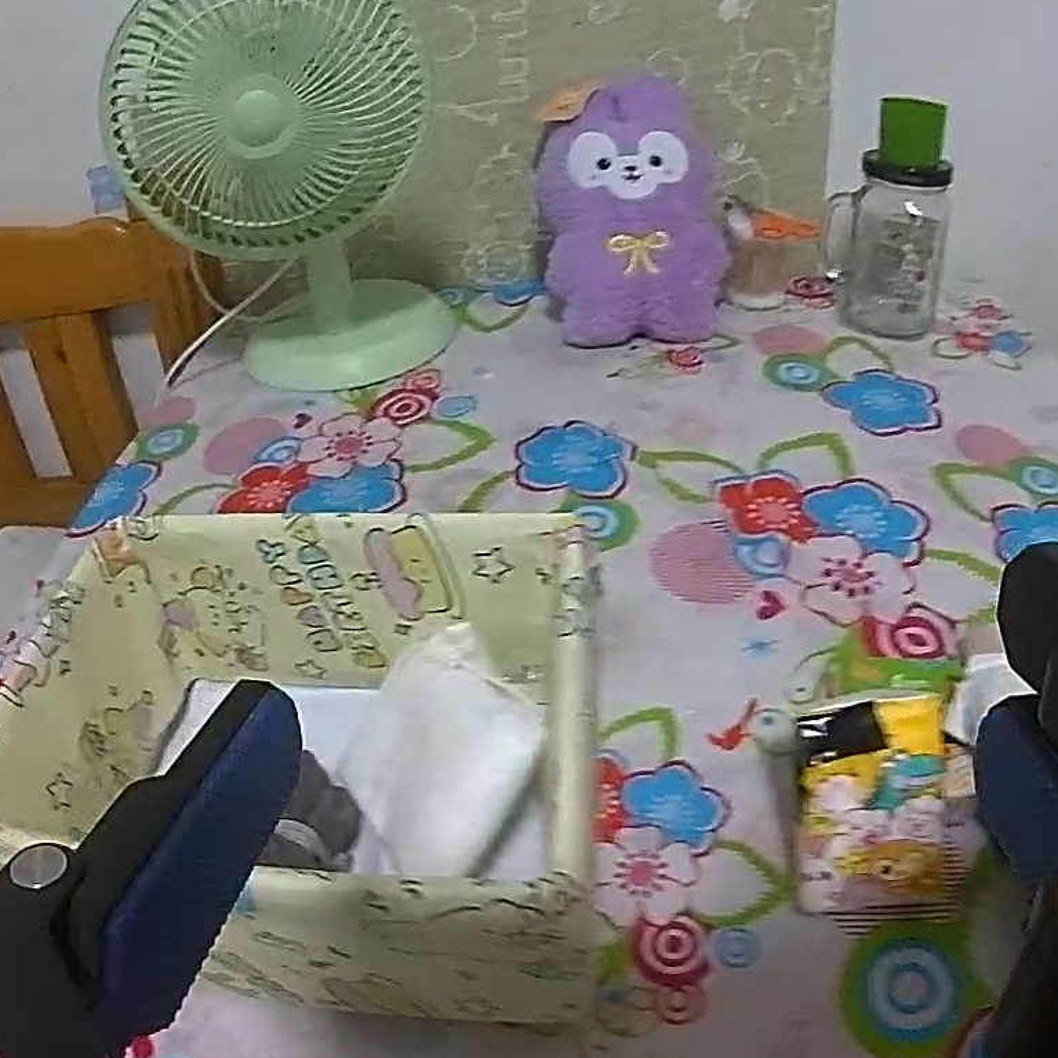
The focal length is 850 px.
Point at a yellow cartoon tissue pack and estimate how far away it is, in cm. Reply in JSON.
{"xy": [872, 840], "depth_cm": 25.7}
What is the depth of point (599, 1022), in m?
0.23
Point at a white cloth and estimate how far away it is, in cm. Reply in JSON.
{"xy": [443, 753], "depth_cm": 25.3}
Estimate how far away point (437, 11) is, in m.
0.62
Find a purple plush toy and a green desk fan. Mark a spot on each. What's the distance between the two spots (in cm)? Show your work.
Purple plush toy: pixel (626, 174), depth ≈ 61.5 cm
Green desk fan: pixel (266, 100), depth ≈ 43.0 cm
Gap across the image ≈ 20.8 cm
Depth gap = 61.5 - 43.0 = 18.5 cm
Straight-line distance = √(gap across the image² + depth gap²) = √(20.8² + 18.5²) = 27.8 cm
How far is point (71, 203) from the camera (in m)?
0.65
